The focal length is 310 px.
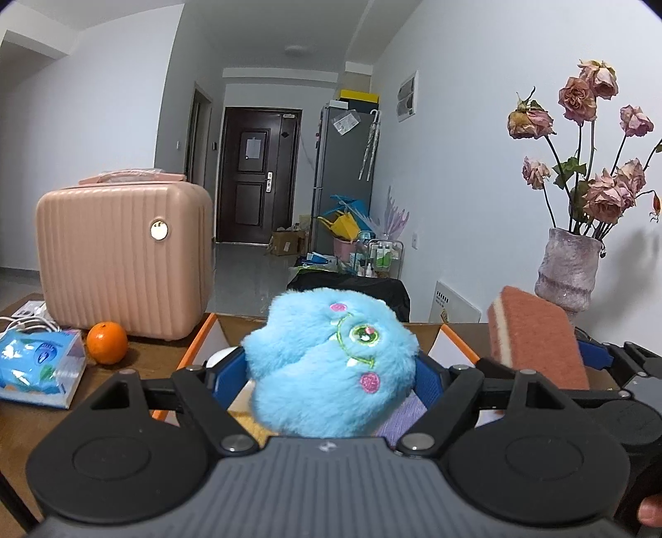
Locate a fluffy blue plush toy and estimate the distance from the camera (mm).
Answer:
(331, 364), 121 mm

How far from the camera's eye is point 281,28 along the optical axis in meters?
2.40

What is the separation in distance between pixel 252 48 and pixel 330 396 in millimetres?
4095

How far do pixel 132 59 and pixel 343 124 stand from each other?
6.960 ft

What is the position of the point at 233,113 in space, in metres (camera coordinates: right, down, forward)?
(-1.411, -2.423, 3.970)

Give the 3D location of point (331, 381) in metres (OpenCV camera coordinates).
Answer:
(0.001, 0.041, 0.116)

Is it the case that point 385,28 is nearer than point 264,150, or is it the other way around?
point 385,28

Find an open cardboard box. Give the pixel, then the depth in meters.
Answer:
[207,335], 0.341 meters

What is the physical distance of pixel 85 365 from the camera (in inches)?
12.09

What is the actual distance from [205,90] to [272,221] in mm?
2192

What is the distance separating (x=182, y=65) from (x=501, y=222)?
116.87 inches

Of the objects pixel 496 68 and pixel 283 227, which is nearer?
pixel 496 68

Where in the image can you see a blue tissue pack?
(37, 368)

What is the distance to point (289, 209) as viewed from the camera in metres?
4.54

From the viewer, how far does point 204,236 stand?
0.45 meters

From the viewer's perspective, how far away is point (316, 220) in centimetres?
292.9

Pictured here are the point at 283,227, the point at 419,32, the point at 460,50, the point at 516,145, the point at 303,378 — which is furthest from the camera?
the point at 283,227

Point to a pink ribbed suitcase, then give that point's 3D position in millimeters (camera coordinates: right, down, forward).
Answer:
[120,261], at (-291, -22, 360)

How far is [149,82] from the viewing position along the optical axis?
1.92 meters

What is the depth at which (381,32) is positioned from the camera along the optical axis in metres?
2.15

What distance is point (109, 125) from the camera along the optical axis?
1964 millimetres
